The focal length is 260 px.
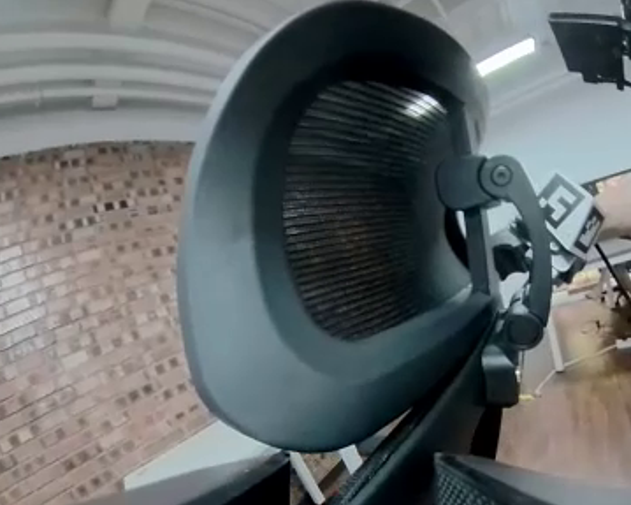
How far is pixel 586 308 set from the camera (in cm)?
187.6

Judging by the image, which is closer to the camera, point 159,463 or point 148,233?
point 159,463

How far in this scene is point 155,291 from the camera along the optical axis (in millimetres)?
1232

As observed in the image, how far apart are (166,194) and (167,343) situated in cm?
81.7

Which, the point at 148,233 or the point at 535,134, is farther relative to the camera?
the point at 535,134

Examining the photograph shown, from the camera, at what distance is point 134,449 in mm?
845

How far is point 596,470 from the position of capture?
1.452 feet

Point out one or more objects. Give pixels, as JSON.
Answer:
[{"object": "headrest", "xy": [331, 227]}]

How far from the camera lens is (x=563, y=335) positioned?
1.640 meters

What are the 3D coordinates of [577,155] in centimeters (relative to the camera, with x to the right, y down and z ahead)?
(270.7, -127.9, 209.5)

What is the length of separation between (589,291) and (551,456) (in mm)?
2148

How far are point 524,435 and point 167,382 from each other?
183.4 cm

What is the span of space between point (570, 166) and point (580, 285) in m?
1.354

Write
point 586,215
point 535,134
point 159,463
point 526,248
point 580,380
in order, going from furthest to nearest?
point 535,134, point 580,380, point 159,463, point 526,248, point 586,215

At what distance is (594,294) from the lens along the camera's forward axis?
178.7cm

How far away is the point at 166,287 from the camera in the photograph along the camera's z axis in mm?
1270

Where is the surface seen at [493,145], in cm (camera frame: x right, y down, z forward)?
(200.9, -140.0, 276.0)

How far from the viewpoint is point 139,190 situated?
138.6 centimetres
